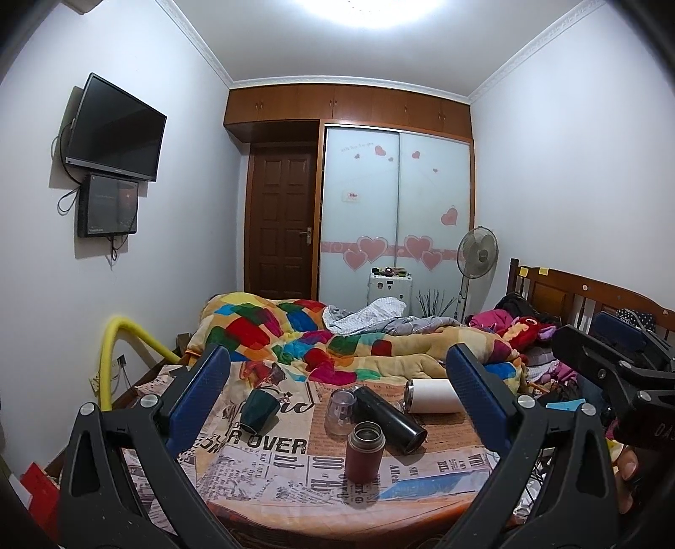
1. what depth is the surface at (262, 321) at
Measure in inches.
The depth is 41 in.
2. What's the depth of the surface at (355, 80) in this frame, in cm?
Looks like 208 cm.
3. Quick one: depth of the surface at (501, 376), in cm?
The camera is 74 cm from the surface at (501, 376).
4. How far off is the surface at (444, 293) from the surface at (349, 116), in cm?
I get 197 cm.
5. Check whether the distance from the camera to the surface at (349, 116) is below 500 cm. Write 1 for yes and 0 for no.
1
